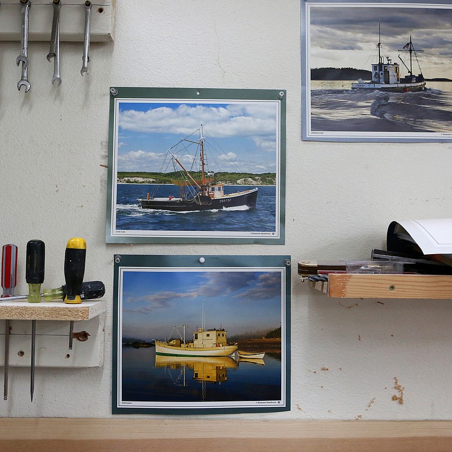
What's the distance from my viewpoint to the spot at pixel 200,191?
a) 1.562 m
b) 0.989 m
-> b
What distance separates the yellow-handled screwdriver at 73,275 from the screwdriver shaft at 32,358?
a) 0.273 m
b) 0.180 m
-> b
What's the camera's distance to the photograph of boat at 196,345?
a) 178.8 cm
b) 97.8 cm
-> b
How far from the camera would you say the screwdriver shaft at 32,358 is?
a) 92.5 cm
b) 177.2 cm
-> a
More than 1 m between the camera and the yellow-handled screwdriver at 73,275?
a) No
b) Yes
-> a
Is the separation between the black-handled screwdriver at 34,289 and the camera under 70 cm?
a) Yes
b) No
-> b
